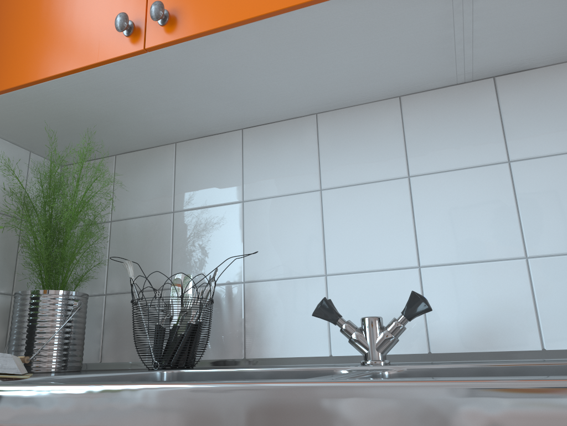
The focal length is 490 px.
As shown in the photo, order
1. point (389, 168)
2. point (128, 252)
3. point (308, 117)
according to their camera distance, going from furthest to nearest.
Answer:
point (128, 252), point (308, 117), point (389, 168)

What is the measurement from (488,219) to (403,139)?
0.23 meters

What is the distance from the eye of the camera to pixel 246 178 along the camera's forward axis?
1.15 meters

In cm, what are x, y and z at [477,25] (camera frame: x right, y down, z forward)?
(36, -31, 84)

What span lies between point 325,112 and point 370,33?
28 centimetres

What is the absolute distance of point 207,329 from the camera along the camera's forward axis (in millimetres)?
1023

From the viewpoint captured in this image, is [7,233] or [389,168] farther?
[7,233]

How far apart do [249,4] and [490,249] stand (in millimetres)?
614

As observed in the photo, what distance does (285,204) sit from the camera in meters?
1.09

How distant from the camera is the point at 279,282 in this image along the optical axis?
105cm

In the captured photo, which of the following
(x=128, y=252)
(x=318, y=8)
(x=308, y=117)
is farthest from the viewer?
(x=128, y=252)

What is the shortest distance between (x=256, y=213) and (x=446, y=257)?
1.37 ft

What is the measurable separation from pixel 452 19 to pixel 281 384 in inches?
28.6

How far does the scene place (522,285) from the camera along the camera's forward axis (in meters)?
0.87

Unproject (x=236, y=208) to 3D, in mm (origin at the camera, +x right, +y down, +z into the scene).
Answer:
(-74, 3, 1136)

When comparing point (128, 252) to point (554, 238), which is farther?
point (128, 252)

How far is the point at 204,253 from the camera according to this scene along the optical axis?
44.7 inches

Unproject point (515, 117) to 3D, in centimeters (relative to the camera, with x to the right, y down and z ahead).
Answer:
(48, -18, 96)

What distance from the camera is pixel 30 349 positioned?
979 mm

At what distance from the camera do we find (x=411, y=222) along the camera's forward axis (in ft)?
3.21

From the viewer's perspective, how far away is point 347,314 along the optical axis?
977 millimetres

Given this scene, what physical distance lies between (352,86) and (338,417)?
2.71 feet

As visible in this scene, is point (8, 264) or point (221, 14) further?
point (8, 264)
